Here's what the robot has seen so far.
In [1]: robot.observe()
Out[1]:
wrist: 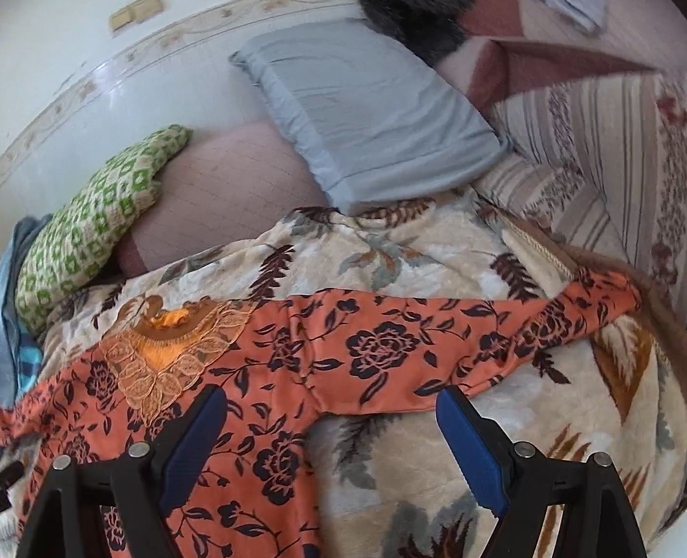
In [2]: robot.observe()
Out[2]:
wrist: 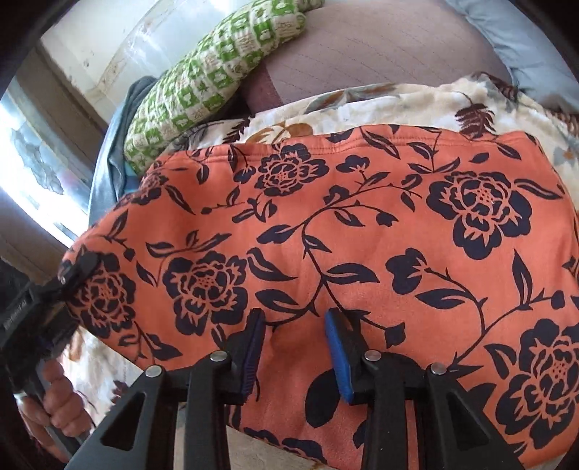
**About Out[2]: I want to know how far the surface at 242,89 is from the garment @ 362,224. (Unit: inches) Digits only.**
16.5

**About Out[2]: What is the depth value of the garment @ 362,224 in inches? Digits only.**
5.3

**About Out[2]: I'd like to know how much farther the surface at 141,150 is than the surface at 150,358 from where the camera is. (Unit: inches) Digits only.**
9.7

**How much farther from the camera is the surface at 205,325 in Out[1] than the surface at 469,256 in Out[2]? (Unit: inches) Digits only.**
10.8

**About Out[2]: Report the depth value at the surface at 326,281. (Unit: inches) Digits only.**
5.0

